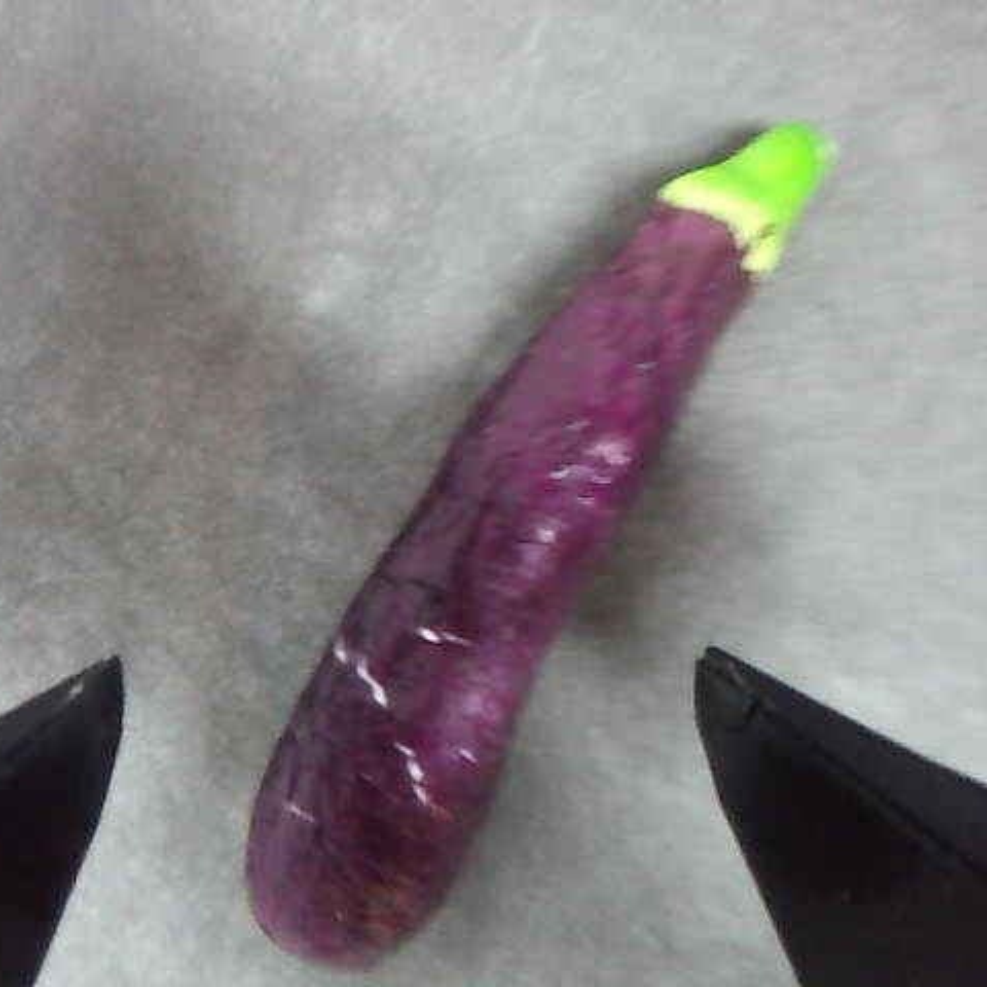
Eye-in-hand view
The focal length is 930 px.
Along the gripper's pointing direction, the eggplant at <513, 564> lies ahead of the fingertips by 3.3 centimeters.
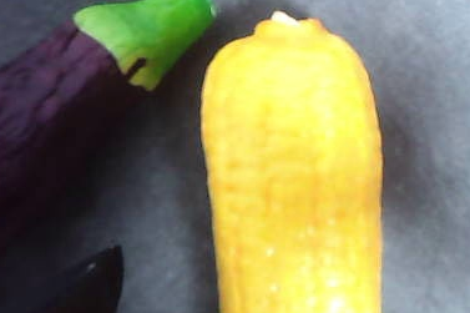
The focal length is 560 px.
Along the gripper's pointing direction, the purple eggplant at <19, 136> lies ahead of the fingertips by 1.0 centimeters.
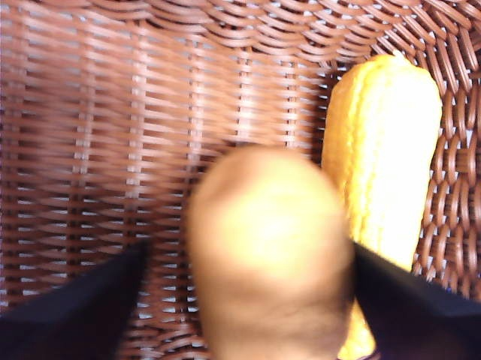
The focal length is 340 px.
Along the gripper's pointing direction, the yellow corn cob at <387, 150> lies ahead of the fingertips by 0.6 centimeters.
